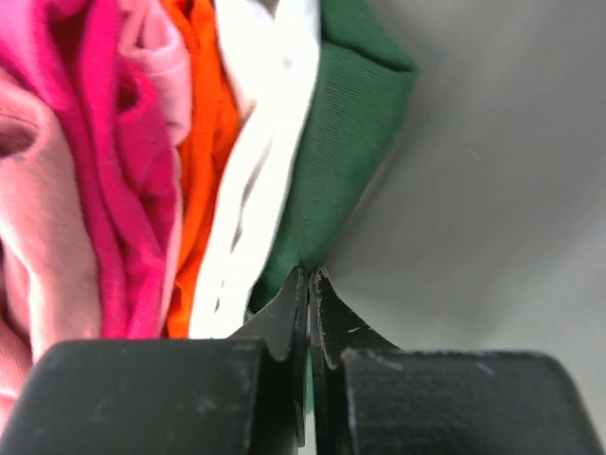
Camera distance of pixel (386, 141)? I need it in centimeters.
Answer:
Approx. 11.4 cm.
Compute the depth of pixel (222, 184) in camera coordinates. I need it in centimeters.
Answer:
Approx. 12.7 cm.
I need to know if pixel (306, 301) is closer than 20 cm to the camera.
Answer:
Yes.
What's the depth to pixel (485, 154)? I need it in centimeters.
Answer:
Approx. 10.6 cm.
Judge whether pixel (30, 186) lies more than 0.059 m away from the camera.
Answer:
Yes.
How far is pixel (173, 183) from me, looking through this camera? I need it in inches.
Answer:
Approx. 4.7 in.
